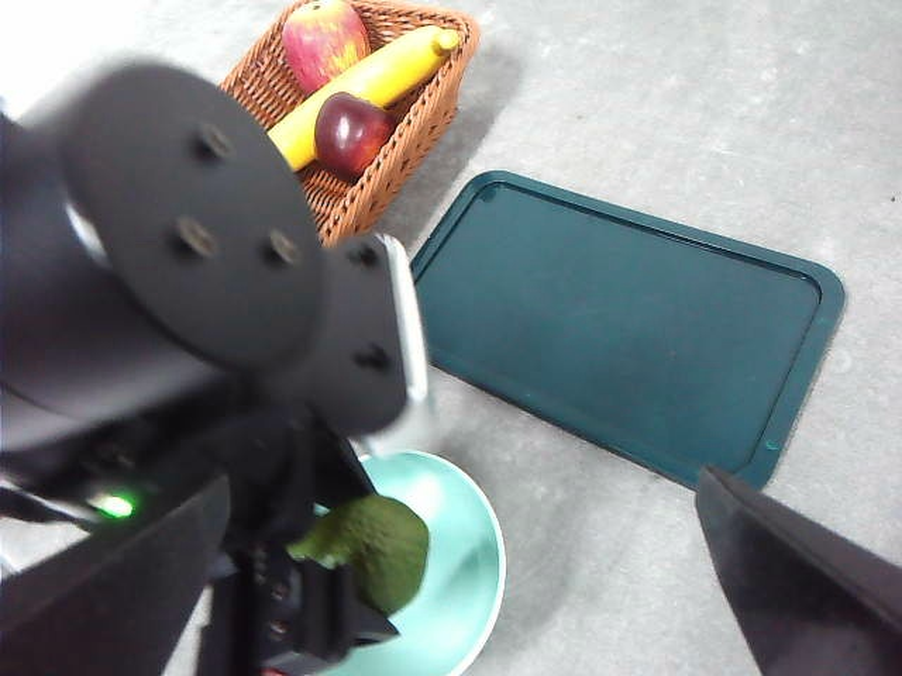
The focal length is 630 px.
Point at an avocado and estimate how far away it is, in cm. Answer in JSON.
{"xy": [374, 547], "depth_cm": 23.8}
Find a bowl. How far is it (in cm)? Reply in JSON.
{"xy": [472, 565], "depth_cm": 34.0}
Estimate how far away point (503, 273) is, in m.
0.45
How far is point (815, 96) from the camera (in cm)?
46.6
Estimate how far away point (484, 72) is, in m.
0.56
